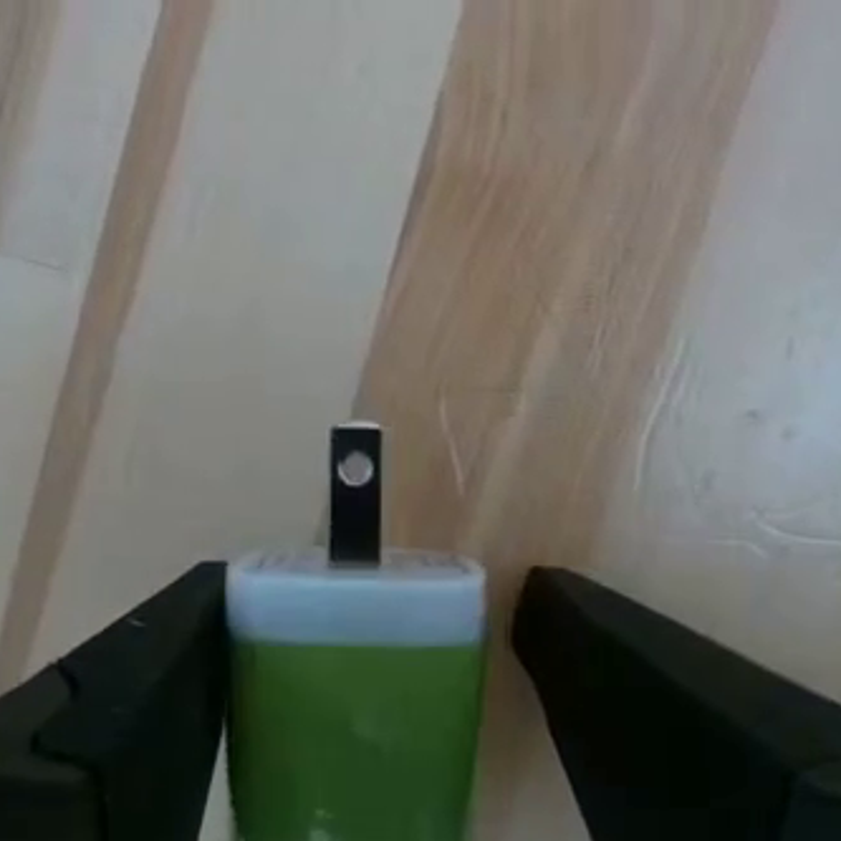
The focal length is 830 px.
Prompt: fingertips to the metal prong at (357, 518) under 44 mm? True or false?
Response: true

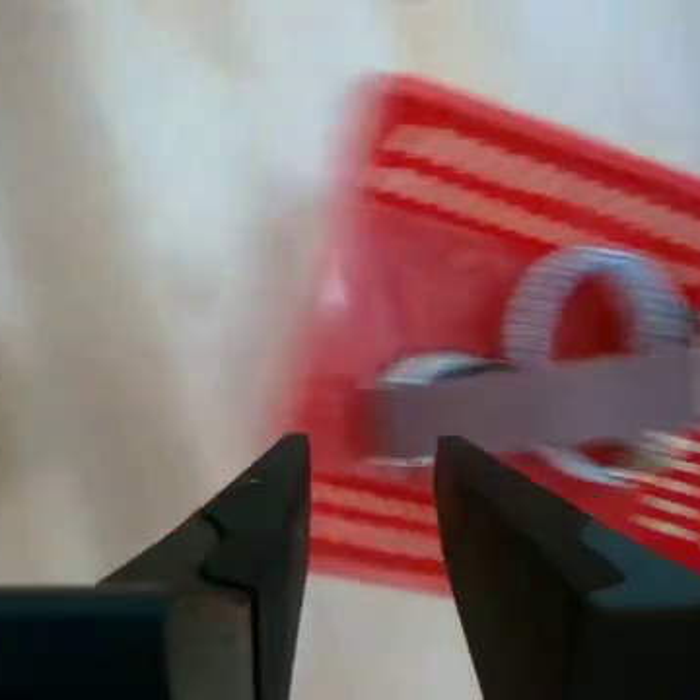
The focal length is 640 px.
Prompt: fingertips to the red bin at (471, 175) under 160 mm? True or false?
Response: true

